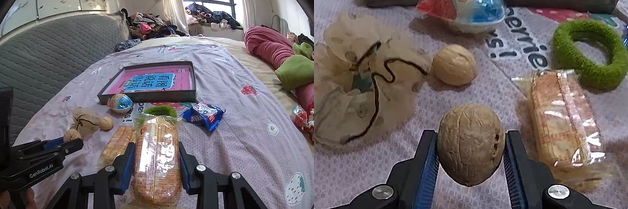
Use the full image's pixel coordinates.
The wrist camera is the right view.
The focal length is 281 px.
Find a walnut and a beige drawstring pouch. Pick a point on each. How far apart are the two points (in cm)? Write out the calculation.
Walnut: at (471, 149), depth ≈ 10.1 cm
Beige drawstring pouch: at (360, 80), depth ≈ 17.5 cm
Difference in the image plane ≈ 7.7 cm
Depth difference = 17.5 - 10.1 = 7.4 cm
Straight-line distance = sqrt(difference in the image plane^2 + depth difference^2) = sqrt(7.7^2 + 7.4^2) = 10.7 cm
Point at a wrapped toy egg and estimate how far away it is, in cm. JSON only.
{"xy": [466, 4], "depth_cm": 23.6}
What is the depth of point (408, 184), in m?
0.082
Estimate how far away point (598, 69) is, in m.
0.211
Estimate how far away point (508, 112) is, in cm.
19.9
